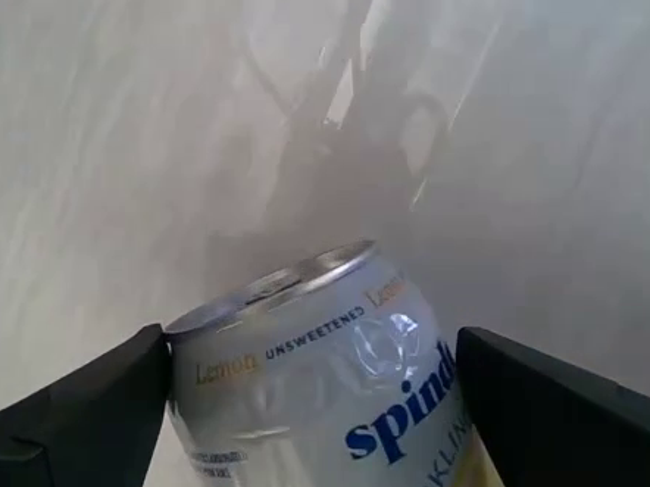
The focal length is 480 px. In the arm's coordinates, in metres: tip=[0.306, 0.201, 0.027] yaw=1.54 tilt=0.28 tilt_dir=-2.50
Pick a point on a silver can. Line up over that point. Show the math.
Silver can: at (362, 384)
Where the gripper would land: (318, 347)
Error right in the image ≈ 0.010 m
Error up in the image ≈ 0.000 m
Image right, in the arm's axes = (cos(yaw), sin(yaw)) = (cos(1.54), sin(1.54)) = (0.031, 1.000)
Image up, in the arm's axes = (-sin(yaw), cos(yaw)) = (-1.000, 0.031)
Move = error right × image right + error up × image up = 0.010 × (0.031, 1.000) + 0.000 × (-1.000, 0.031) = (0.000, 0.010) m
New position = tip + move = (0.306, 0.201) + (0.000, 0.010) = (0.306, 0.211) m
Distance to move = √(0.000² + 0.010²) = 0.010 m
Lined up to begin with (within 0.02 m)? 0.010 < 0.02, so yes
